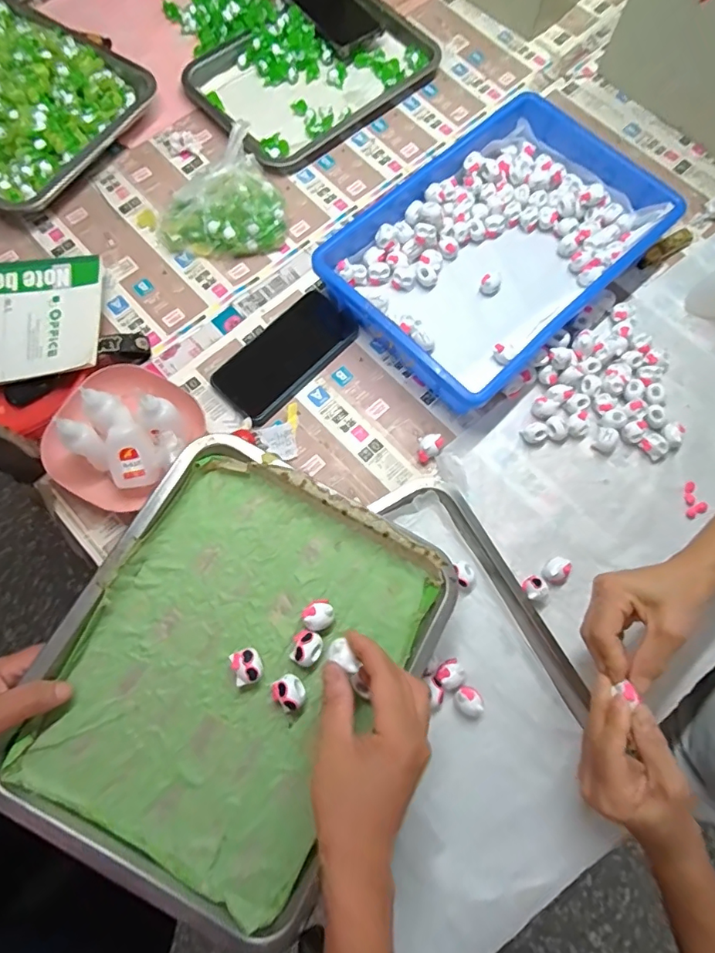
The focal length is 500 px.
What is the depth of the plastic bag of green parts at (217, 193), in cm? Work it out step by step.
Opposite edges: (235, 124), (234, 258)
Actual size ≈ 16.0 cm
Size in pixels = sqrt((235 - 234)^2 + (258 - 124)^2) = 134 px
Distance = focal length * actual size / size in pixels = 500 * 16.0 / 134 = 59.7 cm
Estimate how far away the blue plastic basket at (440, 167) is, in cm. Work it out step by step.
Opposite edges: (388, 346), (603, 140)
Actual size ≈ 34.3 cm
Size in pixels = sqrt((603 - 388)^2 + (346 - 140)^2) = 298 px
Distance = focal length * actual size / size in pixels = 500 * 34.3 / 298 = 57.6 cm
